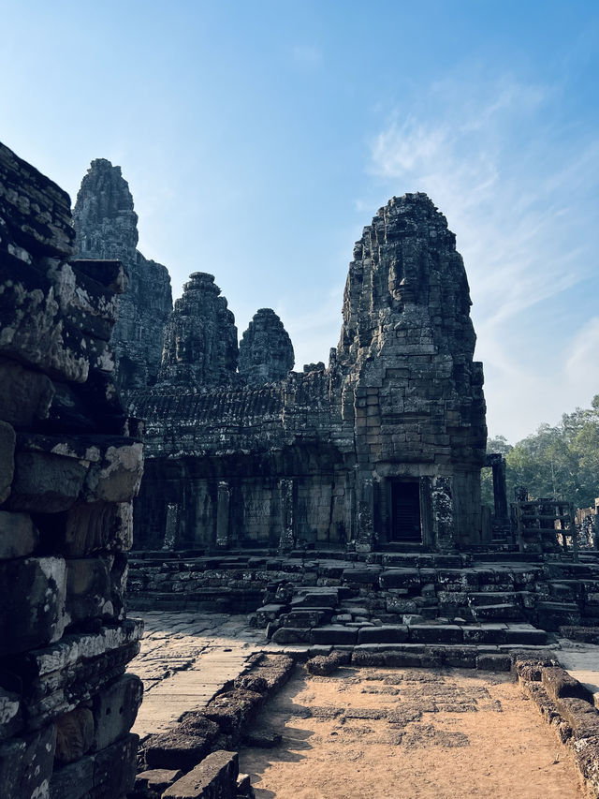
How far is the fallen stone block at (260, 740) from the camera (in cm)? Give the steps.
Endpoints: (243, 738), (282, 740)
Real span ≈ 38.3 cm
Span in the image = √((282 − 243)² + (740 − 738)²) = 39 px
Focal length ≈ 610 px
Depth = focal length × real span ÷ span in the image = 610 × 38.3 ÷ 39 = 599.1 cm
